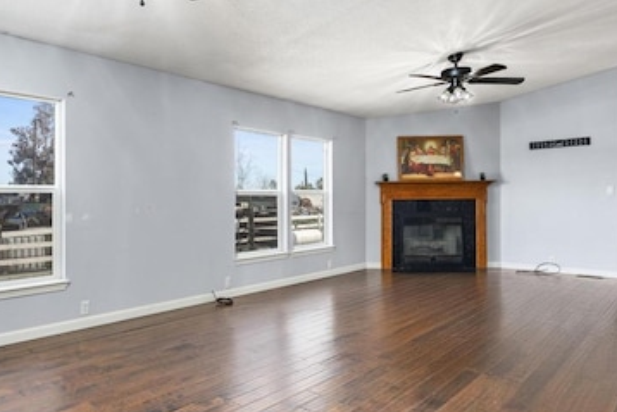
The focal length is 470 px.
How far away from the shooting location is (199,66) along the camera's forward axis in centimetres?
491

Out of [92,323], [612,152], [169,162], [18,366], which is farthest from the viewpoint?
[612,152]

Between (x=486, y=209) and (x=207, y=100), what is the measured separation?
5209mm

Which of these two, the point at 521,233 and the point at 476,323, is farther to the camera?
the point at 521,233

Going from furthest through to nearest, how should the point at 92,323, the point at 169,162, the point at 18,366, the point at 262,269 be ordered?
the point at 262,269, the point at 169,162, the point at 92,323, the point at 18,366

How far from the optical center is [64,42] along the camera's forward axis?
155 inches

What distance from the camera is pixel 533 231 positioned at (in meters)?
8.17

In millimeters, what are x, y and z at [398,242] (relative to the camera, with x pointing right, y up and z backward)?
(1473, -611, -8395)

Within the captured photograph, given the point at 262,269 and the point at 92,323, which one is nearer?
the point at 92,323

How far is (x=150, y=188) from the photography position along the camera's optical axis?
15.9ft

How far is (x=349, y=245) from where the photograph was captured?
8.13 m

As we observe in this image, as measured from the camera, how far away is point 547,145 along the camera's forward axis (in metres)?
7.98

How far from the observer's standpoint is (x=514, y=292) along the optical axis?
636cm

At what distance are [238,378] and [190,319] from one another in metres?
1.64

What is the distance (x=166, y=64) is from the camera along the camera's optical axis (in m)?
4.75

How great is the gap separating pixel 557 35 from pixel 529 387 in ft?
12.2

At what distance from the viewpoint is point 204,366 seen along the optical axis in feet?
11.0

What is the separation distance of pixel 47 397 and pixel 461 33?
4583mm

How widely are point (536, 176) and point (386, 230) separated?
8.05ft

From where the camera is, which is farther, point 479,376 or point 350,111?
point 350,111

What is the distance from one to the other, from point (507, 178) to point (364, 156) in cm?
234

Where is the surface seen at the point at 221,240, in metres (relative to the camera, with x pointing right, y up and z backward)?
(-1.10, -0.42, -5.68)

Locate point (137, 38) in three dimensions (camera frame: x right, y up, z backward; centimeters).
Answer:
(-154, 149, -397)
